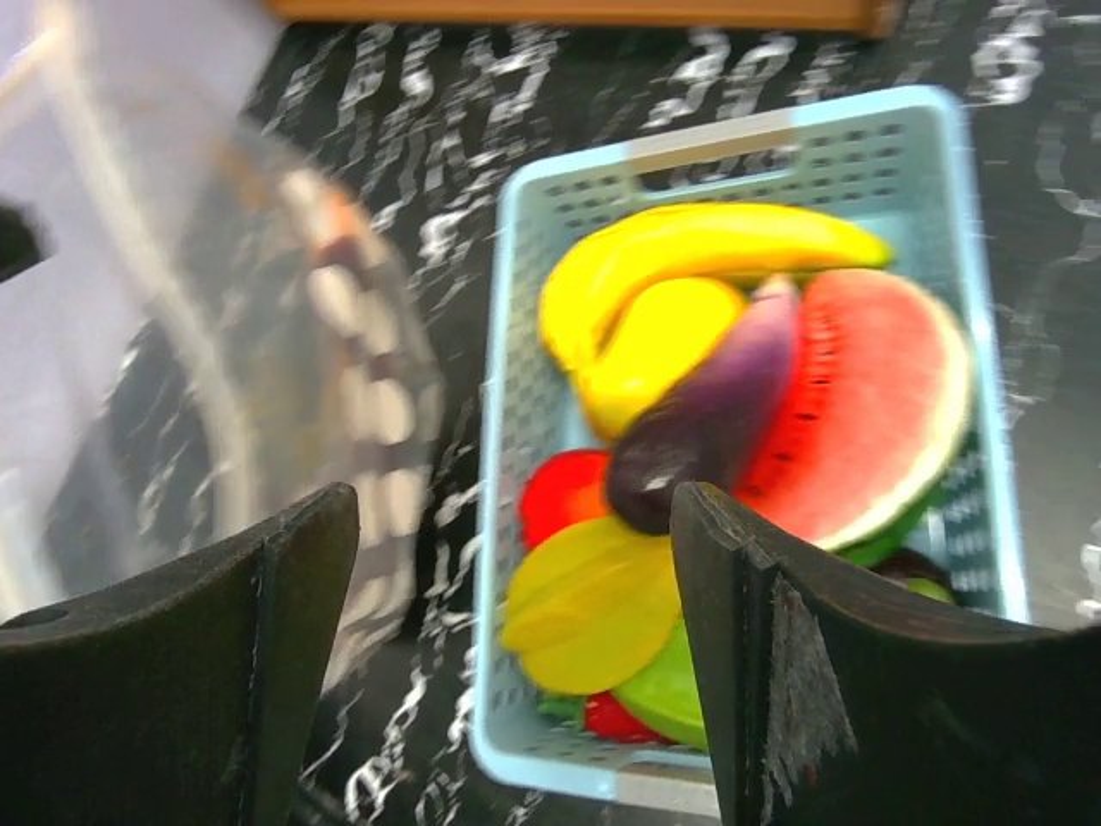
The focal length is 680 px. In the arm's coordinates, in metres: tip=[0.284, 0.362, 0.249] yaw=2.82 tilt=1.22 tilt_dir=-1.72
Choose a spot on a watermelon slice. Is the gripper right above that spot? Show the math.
Watermelon slice: pixel (873, 417)
Where the gripper would land: (659, 554)
Error right in the picture ≈ 0.083 m
Error up in the picture ≈ 0.048 m
Picture right, in the arm's axes = (cos(yaw), sin(yaw)) = (cos(2.82), sin(2.82)) = (-0.949, 0.316)
Picture up, in the arm's axes = (-sin(yaw), cos(yaw)) = (-0.316, -0.949)
Move = error right * picture right + error up * picture up = 0.083 * (-0.949, 0.316) + 0.048 * (-0.316, -0.949) = (-0.094, -0.019) m
New position = tip + move = (0.284, 0.362) + (-0.094, -0.019) = (0.190, 0.343) m
Length of the move = sqrt((-0.094)^2 + (-0.019)^2) = 0.096 m
Lined up (within 0.02 m)? 0.096 >= 0.02, so no
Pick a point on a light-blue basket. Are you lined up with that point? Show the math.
Light-blue basket: pixel (878, 159)
Where the gripper would land: (659, 554)
Error right in the picture ≈ 0.106 m
Error up in the picture ≈ 0.186 m
Picture right, in the arm's axes = (cos(yaw), sin(yaw)) = (cos(2.82), sin(2.82)) = (-0.949, 0.316)
Picture up, in the arm's axes = (-sin(yaw), cos(yaw)) = (-0.316, -0.949)
Move = error right * picture right + error up * picture up = 0.106 * (-0.949, 0.316) + 0.186 * (-0.316, -0.949) = (-0.159, -0.143) m
New position = tip + move = (0.284, 0.362) + (-0.159, -0.143) = (0.125, 0.219) m
Length of the move = sqrt((-0.159)^2 + (-0.143)^2) = 0.214 m
Lined up (within 0.02 m)? 0.214 >= 0.02, so no
